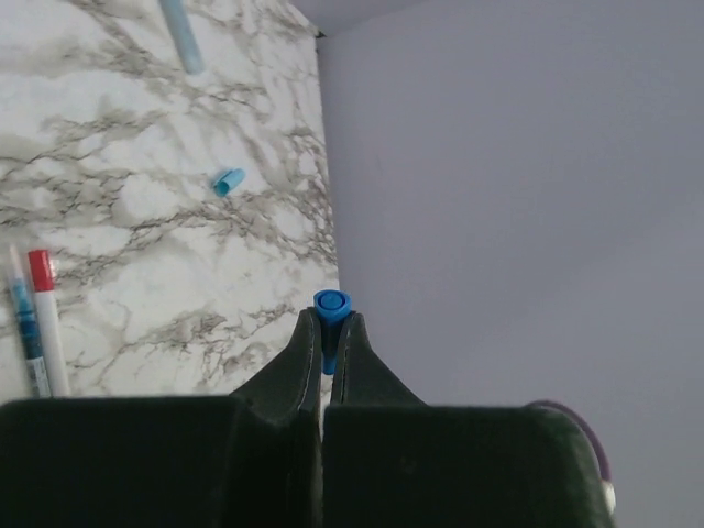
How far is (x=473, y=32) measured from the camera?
72.2cm

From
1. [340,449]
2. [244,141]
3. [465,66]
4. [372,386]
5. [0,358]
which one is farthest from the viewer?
[465,66]

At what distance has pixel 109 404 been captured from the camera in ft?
0.111

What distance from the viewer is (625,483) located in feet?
2.136

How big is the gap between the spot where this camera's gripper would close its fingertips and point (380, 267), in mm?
637

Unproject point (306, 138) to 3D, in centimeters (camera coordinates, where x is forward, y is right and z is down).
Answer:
(70.6, -8.0, -21.5)

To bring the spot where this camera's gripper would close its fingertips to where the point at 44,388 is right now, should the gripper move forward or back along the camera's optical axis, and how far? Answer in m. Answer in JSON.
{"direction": "forward", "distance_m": 0.150}

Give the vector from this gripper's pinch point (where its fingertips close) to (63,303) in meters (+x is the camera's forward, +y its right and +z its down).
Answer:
(0.176, -0.216, 0.007)

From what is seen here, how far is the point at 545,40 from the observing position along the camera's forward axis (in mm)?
676

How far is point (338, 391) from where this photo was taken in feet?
0.273

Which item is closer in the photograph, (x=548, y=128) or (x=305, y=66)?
(x=548, y=128)

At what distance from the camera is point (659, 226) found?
61.2 cm

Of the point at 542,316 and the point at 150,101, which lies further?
the point at 542,316

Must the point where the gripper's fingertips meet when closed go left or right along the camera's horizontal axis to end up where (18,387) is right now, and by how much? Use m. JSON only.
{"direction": "left", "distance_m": 0.225}

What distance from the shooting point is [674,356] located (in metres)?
0.613

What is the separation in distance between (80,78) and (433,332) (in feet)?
1.970

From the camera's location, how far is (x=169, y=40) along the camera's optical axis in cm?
45.3

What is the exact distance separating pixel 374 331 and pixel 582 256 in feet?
1.196

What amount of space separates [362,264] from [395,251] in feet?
0.221

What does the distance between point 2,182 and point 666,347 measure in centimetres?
78.5

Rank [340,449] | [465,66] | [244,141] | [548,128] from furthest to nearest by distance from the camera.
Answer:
1. [465,66]
2. [548,128]
3. [244,141]
4. [340,449]

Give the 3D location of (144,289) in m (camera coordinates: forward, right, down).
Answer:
(0.392, -0.192, 0.019)

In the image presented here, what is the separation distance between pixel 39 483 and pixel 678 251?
74.8cm

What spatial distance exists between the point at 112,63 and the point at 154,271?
7.55 inches

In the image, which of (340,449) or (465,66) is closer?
(340,449)

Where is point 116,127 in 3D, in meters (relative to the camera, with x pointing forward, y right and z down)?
(0.383, -0.214, -0.128)

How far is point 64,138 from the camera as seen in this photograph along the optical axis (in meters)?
0.339
